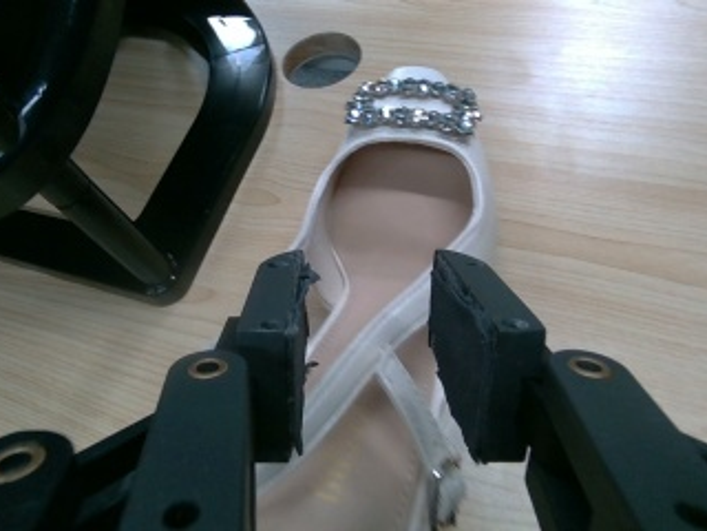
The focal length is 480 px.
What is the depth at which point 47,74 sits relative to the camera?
13.6 cm

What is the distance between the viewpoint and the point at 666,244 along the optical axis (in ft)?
0.680

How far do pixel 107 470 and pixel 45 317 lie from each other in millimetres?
209

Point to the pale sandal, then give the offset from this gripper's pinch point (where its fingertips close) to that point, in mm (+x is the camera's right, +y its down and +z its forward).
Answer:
(405, 255), offset (18, -13, 90)

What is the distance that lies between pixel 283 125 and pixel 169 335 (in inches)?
5.22

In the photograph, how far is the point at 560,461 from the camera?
0.231 feet

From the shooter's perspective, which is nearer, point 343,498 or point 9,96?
point 9,96

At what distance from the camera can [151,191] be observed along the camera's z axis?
0.262 metres

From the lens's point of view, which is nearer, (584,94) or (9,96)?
(9,96)

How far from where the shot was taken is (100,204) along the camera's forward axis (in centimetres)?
17.3

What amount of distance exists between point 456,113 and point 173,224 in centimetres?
14.2

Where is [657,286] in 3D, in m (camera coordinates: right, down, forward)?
(0.123, 0.008, 0.199)

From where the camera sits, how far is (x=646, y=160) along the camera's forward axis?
22.8cm

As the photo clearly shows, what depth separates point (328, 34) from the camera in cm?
30.5

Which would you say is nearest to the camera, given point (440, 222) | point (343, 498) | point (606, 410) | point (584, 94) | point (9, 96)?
point (606, 410)

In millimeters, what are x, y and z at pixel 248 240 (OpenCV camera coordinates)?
(-53, -13, 237)

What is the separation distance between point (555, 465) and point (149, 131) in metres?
0.286

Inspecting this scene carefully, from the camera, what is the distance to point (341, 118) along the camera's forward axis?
26.8cm
